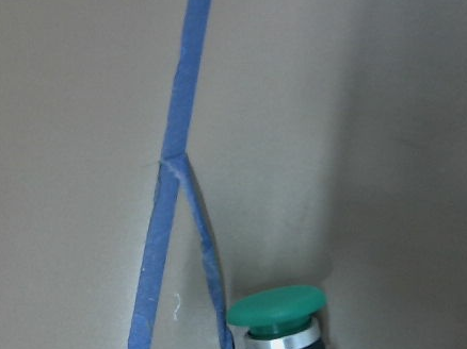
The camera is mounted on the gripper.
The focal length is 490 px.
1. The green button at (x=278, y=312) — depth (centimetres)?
17.5 centimetres.
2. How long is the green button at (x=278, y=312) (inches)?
1.4 inches.
